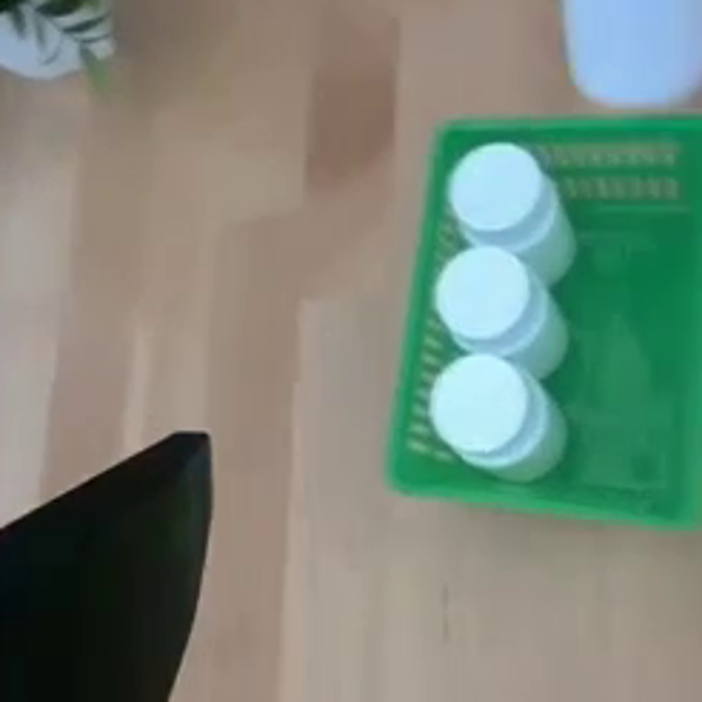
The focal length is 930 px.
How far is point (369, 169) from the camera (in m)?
0.460
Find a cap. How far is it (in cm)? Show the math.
Location: (477, 392)
Opposite edges: (480, 355), (480, 455)
Span in the image = 455 - 355 = 100 px
Actual span ≈ 3.5 cm
Distance from the camera = focal length × actual span / span in the image = 930 × 3.5 / 100 = 32.5 cm
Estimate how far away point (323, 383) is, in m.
0.435
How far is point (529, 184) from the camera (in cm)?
34.5
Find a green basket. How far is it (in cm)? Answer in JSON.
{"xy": [637, 164], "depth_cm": 36.8}
